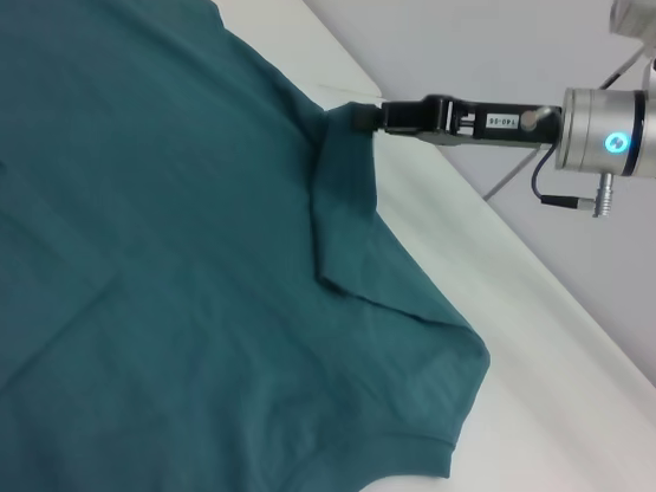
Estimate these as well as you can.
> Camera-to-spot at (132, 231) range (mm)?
In this image, the depth of the spot at (132, 231) is roughly 372 mm.
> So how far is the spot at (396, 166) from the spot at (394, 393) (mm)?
Between the spot at (396, 166) and the spot at (394, 393), the distance is 355 mm.
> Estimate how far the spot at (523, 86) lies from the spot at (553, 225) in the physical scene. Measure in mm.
Taking depth into account, the spot at (553, 225) and the spot at (523, 86) are 159 mm apart.
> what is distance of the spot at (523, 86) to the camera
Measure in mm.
From the lens, the spot at (523, 86) is about 821 mm away.
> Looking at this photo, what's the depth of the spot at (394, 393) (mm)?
In camera coordinates, the spot at (394, 393) has a depth of 422 mm.
